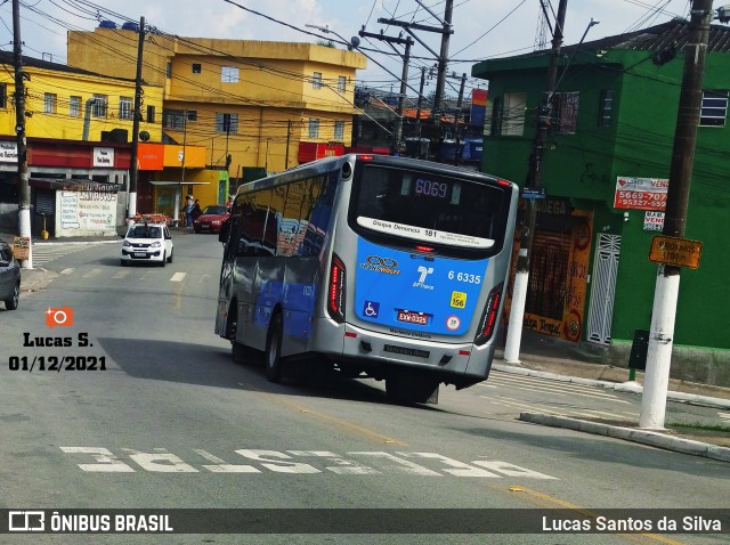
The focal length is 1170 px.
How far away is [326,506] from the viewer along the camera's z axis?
920cm

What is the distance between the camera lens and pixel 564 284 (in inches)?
1384

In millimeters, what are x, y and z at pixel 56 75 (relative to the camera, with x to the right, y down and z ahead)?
(-19555, -12471, 73938)

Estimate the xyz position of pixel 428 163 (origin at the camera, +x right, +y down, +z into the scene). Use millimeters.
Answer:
(948, -1631, 17469)

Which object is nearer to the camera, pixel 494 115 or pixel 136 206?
pixel 494 115

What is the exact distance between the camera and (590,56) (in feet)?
108

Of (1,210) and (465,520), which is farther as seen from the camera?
(1,210)

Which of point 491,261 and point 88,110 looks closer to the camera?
point 491,261

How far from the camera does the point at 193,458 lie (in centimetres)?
1129

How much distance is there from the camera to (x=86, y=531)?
814 centimetres

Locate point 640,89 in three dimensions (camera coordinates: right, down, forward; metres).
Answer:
(7.56, -5.02, 32.00)

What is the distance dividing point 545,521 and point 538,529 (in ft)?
1.13

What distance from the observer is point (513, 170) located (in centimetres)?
3784

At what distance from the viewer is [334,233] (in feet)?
55.7

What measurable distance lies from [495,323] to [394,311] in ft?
5.45

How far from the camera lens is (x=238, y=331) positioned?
77.3 ft

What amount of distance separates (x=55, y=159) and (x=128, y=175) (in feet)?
24.3

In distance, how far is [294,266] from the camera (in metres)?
19.0

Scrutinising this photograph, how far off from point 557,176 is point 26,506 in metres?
27.6

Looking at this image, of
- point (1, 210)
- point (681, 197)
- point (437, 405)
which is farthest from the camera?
point (1, 210)

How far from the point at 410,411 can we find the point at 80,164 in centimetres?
5323

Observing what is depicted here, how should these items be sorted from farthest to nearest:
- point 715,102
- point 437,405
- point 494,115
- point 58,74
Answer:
1. point 58,74
2. point 494,115
3. point 715,102
4. point 437,405

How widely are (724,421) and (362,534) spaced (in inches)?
633
